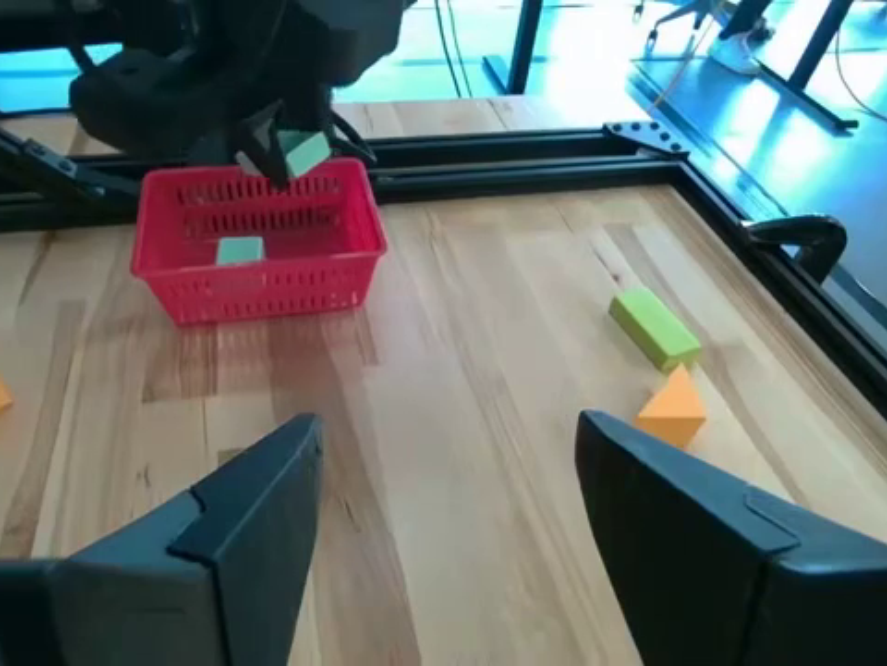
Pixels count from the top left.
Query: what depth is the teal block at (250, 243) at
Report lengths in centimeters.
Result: about 41.4 cm
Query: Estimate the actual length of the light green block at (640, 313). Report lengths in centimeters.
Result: about 6.5 cm
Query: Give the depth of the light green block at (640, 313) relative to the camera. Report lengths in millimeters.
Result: about 418 mm
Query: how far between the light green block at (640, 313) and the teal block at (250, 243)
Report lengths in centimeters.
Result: about 27.4 cm
